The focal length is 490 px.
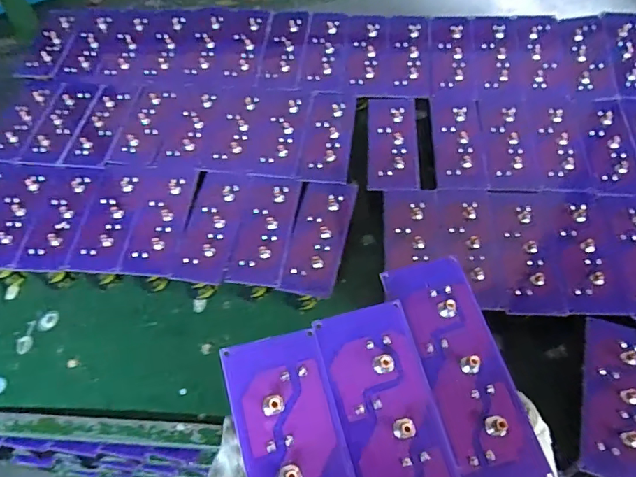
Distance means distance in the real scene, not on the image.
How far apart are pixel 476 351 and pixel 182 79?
0.519 metres

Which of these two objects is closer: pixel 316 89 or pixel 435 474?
pixel 435 474

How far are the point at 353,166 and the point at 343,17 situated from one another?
26.0cm

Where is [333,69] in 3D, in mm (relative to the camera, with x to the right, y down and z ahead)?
(20, -218, 630)

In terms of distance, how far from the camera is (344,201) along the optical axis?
520mm

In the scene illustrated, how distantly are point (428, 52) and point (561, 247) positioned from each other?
31.0cm

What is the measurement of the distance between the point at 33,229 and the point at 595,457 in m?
0.557

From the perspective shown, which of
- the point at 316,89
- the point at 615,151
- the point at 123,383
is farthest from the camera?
the point at 316,89

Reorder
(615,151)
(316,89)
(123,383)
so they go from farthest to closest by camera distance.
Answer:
(316,89), (615,151), (123,383)

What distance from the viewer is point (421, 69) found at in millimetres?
620

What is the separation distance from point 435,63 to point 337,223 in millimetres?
272

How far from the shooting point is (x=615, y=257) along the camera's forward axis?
0.466 meters

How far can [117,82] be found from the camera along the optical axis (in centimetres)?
64.4

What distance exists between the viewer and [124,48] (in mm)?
674

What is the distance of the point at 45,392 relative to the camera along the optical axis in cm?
47.1

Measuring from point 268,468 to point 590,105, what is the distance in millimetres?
554

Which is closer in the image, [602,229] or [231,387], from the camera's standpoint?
[231,387]

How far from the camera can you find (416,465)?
0.258 meters

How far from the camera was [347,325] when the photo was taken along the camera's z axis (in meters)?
0.283

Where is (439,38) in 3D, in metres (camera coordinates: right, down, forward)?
(0.160, -0.262, 0.640)

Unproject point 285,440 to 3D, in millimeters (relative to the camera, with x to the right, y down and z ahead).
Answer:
(-17, 105, 253)

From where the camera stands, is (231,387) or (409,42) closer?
(231,387)

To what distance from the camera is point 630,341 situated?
1.376ft
